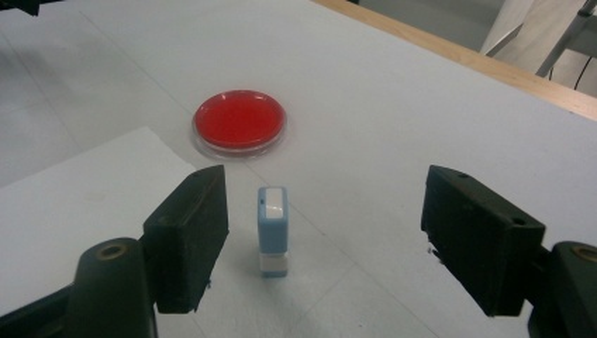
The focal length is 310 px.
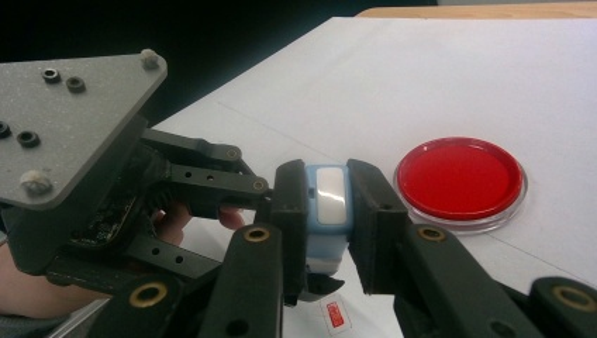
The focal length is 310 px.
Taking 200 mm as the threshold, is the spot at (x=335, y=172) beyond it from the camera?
No
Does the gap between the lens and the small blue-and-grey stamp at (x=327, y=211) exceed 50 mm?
Yes
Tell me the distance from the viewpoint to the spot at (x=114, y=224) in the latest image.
Approx. 116 mm
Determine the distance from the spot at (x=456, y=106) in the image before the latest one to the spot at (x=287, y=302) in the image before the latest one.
Approx. 260 mm
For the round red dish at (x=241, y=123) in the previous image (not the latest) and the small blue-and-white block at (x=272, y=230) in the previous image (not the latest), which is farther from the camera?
The round red dish
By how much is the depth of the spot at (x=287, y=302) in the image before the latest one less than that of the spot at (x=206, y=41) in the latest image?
424 mm
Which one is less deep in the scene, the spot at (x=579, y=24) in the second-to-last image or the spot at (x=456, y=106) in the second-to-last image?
The spot at (x=456, y=106) in the second-to-last image
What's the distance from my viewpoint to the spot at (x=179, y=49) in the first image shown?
Approx. 366 mm
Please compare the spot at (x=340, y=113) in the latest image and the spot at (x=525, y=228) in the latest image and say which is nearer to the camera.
The spot at (x=525, y=228) in the latest image
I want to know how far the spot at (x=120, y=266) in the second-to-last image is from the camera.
Approx. 59 mm
